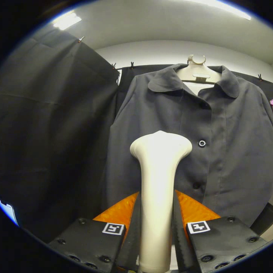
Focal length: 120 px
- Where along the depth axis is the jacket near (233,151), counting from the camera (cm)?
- Roughly 20.2 centimeters
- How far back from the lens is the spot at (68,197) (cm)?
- Roughly 62.1 centimeters
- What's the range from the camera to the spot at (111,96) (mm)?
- Roughly 1212 millimeters
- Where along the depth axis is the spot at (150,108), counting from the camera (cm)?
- Roughly 29.9 centimeters
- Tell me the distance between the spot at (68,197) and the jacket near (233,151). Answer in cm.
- Roughly 88.2 centimeters
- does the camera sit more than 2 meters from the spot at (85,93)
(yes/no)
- No
